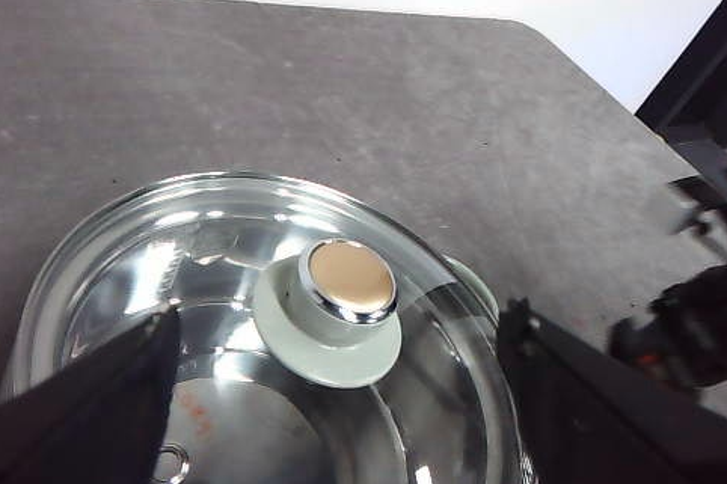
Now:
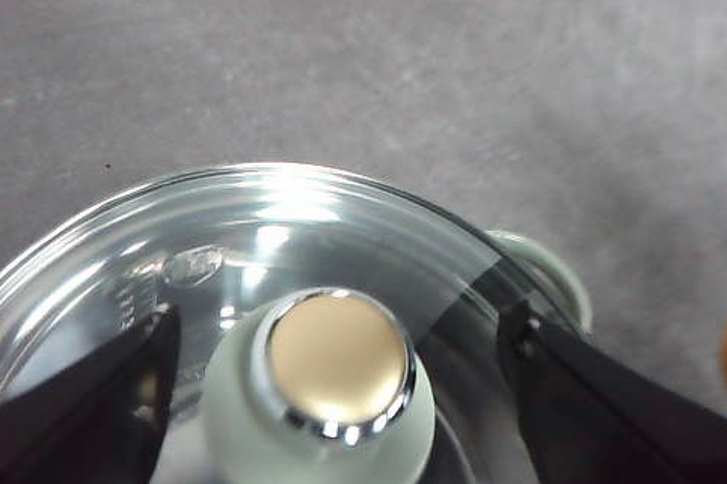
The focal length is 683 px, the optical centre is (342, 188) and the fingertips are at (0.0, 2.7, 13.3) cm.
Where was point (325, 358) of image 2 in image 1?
[344, 277]
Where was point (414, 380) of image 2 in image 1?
[394, 307]
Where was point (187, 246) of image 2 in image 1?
[215, 229]
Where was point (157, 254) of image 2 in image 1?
[190, 231]
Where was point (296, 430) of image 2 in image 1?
[324, 314]
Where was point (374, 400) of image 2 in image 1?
[370, 306]
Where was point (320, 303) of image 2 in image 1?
[341, 246]
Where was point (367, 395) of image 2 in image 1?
[366, 303]
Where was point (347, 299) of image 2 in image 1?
[359, 248]
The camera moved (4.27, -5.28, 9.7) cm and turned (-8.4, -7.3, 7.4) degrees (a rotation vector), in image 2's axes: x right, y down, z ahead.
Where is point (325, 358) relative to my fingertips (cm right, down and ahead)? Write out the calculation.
Same point in image 1: (344, 277)
Lens distortion: small
Corrected for the turn = (344, 277) rotated by (8.4, 7.3, -7.4) degrees = (436, 170)
Disparity in y = 170 - 358 = -188 px
Pixels from centre = 170 - 188 = -18 px
Depth = (focal length × move down - pixels from centre × move ahead) / disparity = (683 × (-5.28) - (-18) × 9.7) / (-188) = (-3606.24 - (-174.6)) / (-188) = -3431.64 / (-188) = 18.3 cm
Right of the camera = (x - centre x) × depth / focal length = (325 - 342) × 18.3 / 683 = -0.5 cm
Down from the camera = (y - centre y) × depth / focal length = (358 - 188) × 18.3 / 683 = 4.6 cm
Offset = (right, down, depth) - fingertips = (-0.5, 4.6, 18.3) - (0.0, 2.7, 13.3) = (-0.5, 1.9, 5.0) cm
Between the fingers? no
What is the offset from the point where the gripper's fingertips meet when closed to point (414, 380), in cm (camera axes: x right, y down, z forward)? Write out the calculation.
Same point in image 1: (394, 307)
Lens distortion: small
Corrected for the turn = (394, 307) rotated by (8.4, 7.3, -7.4) degrees = (490, 194)
Disparity in y = 194 - 380 = -186 px
Pixels from centre = 194 - 188 = 6 px
Depth = (focal length × move down - pixels from centre × move ahead) / disparity = (683 × (-5.28) - 6 × 9.7) / (-186) = (-3606.24 - 58.2) / (-186) = -3664.44 / (-186) = 19.7 cm
Right of the camera = (x - centre x) × depth / focal length = (414 - 342) × 19.7 / 683 = 2.1 cm
Down from the camera = (y - centre y) × depth / focal length = (380 - 188) × 19.7 / 683 = 5.5 cm
Offset = (right, down, depth) - fingertips = (2.1, 5.5, 19.7) - (0.0, 2.7, 13.3) = (2.1, 2.8, 6.4) cm
Between the fingers? no
